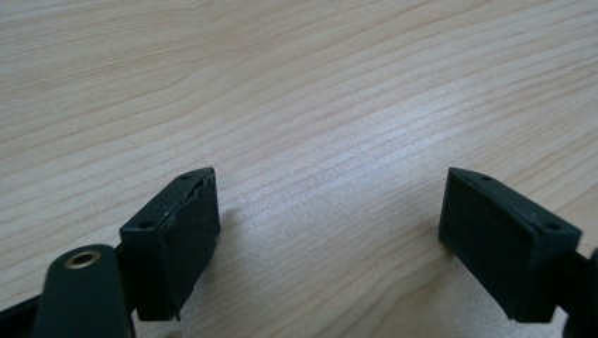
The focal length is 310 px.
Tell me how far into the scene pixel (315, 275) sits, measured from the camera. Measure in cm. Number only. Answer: 9.5
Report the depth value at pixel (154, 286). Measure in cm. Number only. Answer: 6.4
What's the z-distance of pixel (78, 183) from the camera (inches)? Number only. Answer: 4.4
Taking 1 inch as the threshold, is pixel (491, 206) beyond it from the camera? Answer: yep
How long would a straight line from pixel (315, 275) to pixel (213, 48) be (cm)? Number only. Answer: 11.4
